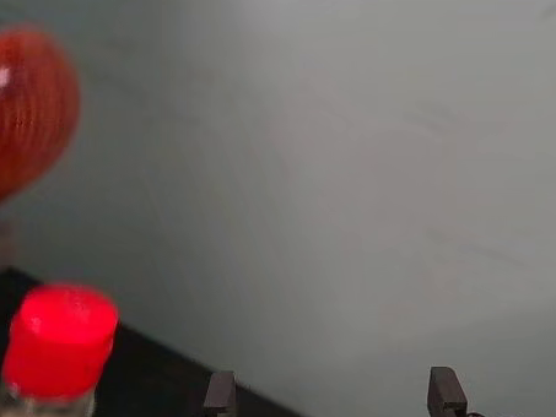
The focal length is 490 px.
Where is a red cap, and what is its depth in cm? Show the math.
Location: (63, 325)
Edge pixels: (49, 396), (71, 286)
Apparent span = sqrt((71 - 49)^2 + (396 - 286)^2) = 112 px
Physical span ≈ 3.6 cm
Distance from the camera = focal length * physical span / apparent span = 490 * 3.6 / 112 = 15.8 cm
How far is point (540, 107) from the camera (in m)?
0.60
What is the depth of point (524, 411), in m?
0.69
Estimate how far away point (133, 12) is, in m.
0.68
